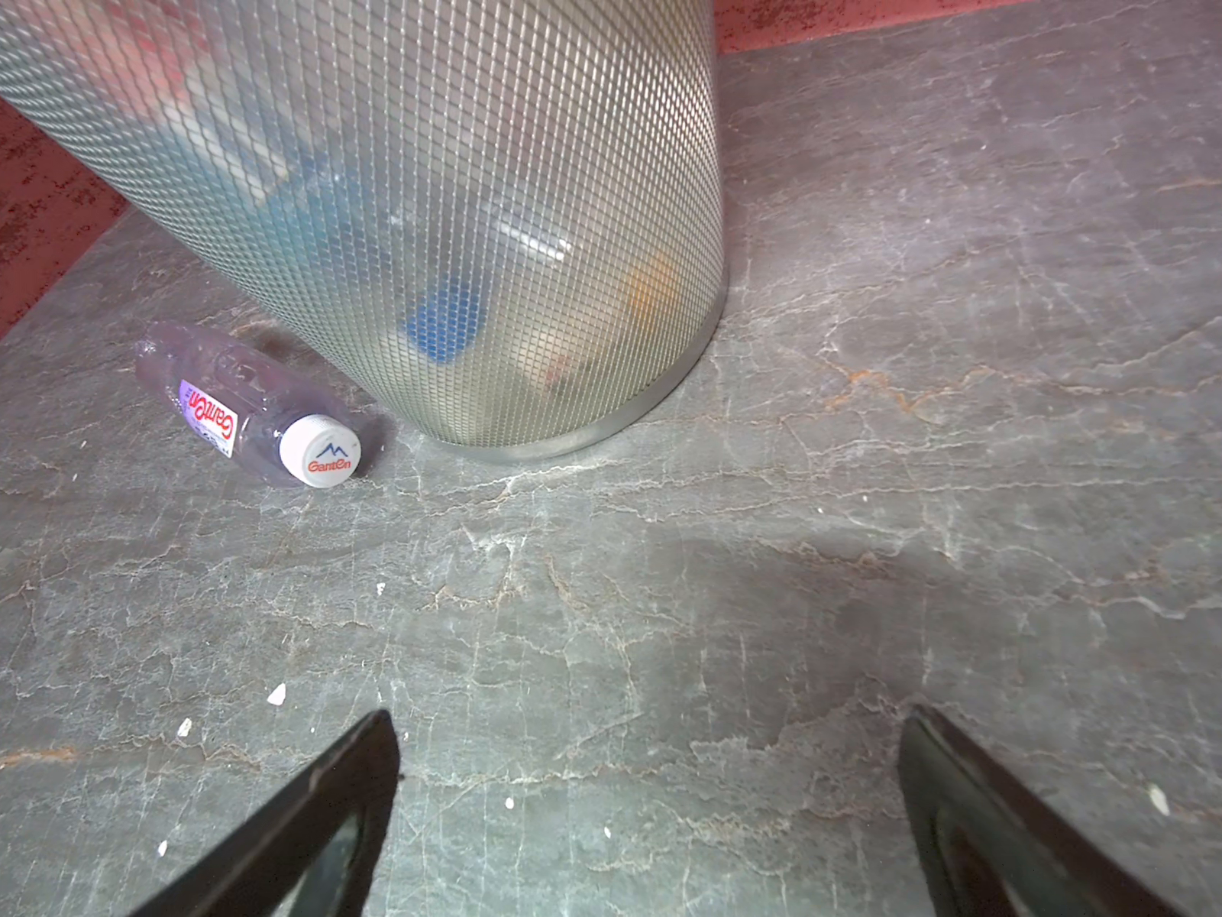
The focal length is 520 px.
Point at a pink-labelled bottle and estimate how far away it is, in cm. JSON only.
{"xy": [250, 406], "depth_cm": 25.8}
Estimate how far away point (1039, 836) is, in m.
0.06
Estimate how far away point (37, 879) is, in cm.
22.1
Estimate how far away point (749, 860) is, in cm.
16.5
